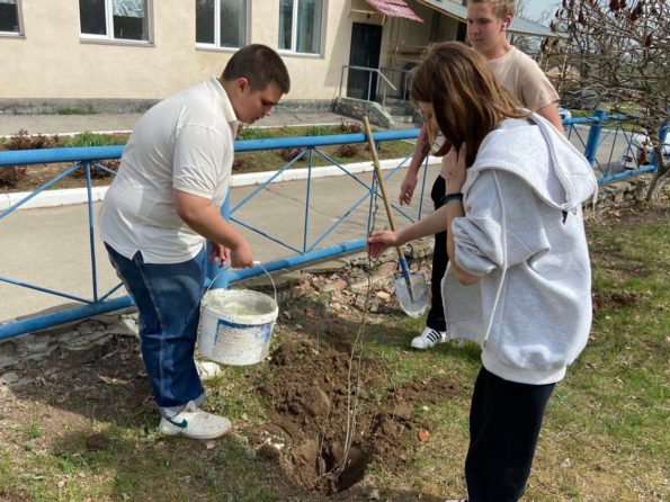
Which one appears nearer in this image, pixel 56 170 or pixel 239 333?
pixel 239 333

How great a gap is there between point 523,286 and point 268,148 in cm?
206

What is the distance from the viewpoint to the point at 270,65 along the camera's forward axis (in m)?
2.02

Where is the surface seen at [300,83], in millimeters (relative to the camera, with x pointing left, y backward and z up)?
(793, -13135, 3810)

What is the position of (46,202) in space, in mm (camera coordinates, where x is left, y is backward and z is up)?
(2732, -5532, 465)

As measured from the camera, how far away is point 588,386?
307 centimetres

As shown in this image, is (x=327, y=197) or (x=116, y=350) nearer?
(x=116, y=350)

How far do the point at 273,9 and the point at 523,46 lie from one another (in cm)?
566

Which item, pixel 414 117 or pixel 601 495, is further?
pixel 414 117

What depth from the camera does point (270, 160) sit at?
7.93 metres

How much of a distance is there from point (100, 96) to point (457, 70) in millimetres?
10202

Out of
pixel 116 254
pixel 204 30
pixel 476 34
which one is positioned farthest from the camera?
pixel 204 30

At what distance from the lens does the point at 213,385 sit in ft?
9.22

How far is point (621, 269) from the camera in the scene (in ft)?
15.7

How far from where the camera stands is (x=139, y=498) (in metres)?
2.14

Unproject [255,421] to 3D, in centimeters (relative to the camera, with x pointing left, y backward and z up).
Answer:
(36, -263, -78)

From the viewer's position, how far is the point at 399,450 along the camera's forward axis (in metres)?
2.51

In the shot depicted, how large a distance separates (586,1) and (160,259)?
14.4 ft

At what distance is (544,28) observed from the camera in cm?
1944

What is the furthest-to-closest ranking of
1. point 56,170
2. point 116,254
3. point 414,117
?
point 414,117
point 56,170
point 116,254

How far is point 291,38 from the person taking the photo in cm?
1314

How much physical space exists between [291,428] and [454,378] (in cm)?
96

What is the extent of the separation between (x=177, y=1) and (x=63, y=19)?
2066mm
